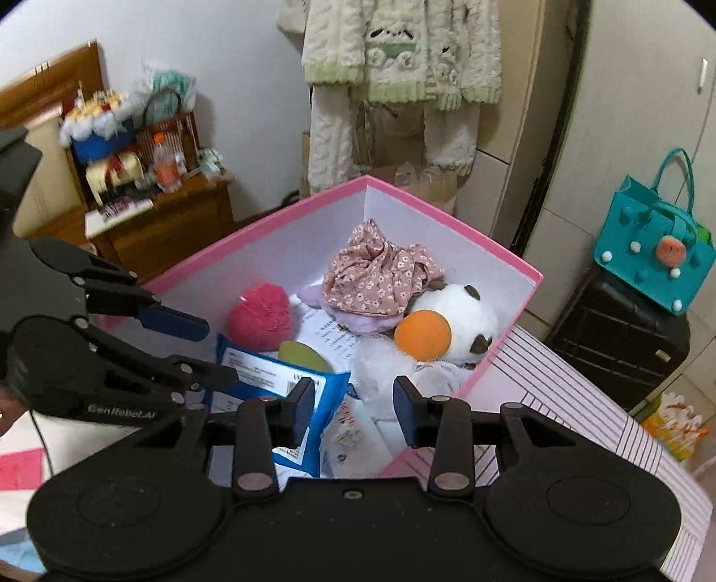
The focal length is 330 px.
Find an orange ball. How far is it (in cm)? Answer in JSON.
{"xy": [424, 334], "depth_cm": 24.7}
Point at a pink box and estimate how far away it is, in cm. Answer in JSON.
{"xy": [287, 249], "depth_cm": 30.8}
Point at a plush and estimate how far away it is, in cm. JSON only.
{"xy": [473, 322], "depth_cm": 26.0}
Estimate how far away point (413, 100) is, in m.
0.69
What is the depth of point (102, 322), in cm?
18.8
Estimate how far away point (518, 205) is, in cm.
110.0
